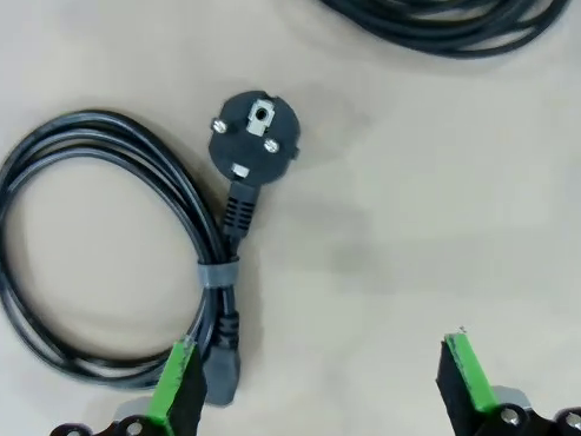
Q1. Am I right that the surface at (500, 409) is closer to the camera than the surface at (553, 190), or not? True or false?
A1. True.

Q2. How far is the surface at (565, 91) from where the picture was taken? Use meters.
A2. About 0.173 meters.

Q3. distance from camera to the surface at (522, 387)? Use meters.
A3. About 0.216 meters.

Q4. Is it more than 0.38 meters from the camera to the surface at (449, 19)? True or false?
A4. False.

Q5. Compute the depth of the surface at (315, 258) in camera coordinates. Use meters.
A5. About 0.205 meters.

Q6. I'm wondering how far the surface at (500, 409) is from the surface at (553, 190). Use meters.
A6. About 0.139 meters.

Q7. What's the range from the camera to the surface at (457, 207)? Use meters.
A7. About 0.193 meters.

